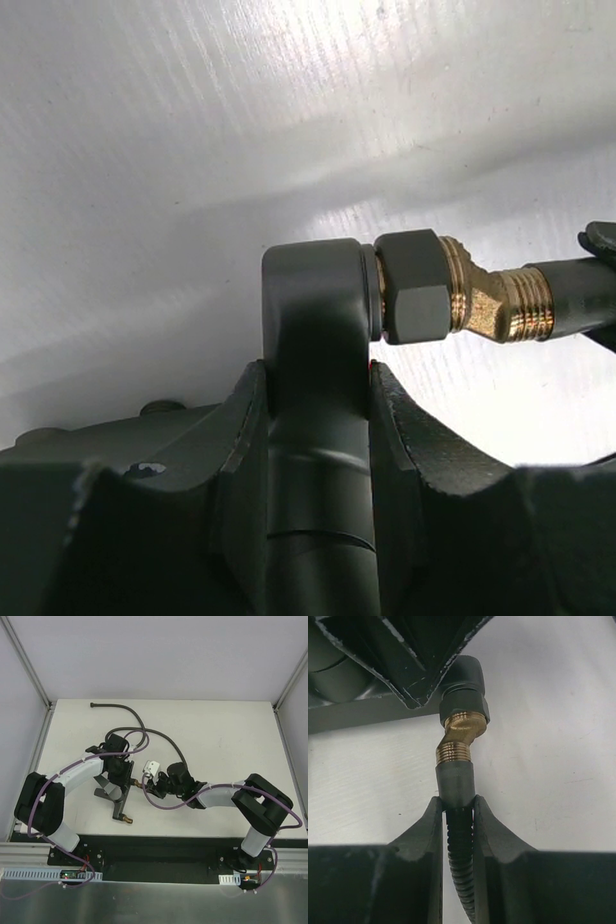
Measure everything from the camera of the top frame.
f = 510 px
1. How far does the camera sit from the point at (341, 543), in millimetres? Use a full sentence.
From where the picture was taken, the point at (341, 543) is about 117 millimetres away.
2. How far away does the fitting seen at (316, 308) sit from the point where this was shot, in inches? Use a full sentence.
Looking through the camera, the fitting seen at (316, 308) is about 4.8 inches away.
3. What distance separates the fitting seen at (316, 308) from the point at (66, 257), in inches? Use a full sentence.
Taking depth into account, the fitting seen at (316, 308) and the point at (66, 257) are 3.5 inches apart.
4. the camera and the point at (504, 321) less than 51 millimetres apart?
no
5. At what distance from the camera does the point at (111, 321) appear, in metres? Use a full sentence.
The point at (111, 321) sits 0.174 metres from the camera.
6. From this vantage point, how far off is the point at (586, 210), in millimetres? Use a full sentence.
In this image, the depth of the point at (586, 210) is roughly 183 millimetres.
